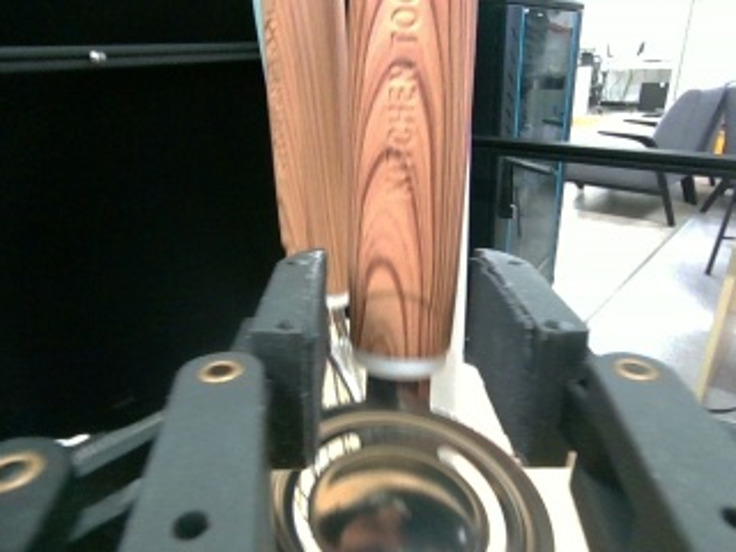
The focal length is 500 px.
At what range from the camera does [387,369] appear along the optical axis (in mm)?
124

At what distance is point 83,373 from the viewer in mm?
1097

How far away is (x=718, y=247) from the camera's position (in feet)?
7.922

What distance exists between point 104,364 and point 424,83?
121.5 cm

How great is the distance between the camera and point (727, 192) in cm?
307.5

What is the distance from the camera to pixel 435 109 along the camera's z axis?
0.332ft

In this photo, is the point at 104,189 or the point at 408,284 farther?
the point at 104,189

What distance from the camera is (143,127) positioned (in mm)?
1050

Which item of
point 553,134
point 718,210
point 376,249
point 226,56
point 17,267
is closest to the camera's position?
point 376,249

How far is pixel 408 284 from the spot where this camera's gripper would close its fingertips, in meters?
0.007

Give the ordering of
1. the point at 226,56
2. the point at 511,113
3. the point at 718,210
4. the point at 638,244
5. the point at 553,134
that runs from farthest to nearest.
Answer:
the point at 718,210 → the point at 638,244 → the point at 553,134 → the point at 511,113 → the point at 226,56

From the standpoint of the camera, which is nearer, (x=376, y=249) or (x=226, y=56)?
(x=376, y=249)

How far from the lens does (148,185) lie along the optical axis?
1.094 metres

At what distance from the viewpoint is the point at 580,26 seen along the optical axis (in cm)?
171.8

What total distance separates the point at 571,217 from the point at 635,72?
1888 millimetres

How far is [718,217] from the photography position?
2.927 metres

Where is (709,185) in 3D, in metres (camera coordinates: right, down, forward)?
(2.234, -0.594, 3.228)

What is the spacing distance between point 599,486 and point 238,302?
1.329m

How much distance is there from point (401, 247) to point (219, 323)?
127.7 centimetres

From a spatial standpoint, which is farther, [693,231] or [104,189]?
[693,231]

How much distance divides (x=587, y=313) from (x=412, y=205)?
2.120 meters

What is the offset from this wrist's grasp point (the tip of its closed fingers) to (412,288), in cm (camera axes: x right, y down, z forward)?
(0.1, -0.3, 0.6)

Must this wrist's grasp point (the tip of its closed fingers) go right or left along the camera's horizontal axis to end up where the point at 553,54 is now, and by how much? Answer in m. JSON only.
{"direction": "right", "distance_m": 0.584}

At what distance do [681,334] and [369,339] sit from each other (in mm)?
2089

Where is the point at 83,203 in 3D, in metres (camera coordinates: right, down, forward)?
(-0.574, -0.147, 1.009)

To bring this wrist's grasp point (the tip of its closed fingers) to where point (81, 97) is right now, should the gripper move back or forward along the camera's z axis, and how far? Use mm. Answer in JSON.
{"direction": "forward", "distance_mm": 838}

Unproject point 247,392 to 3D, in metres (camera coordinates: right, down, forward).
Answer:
(-0.016, 0.016, 0.068)
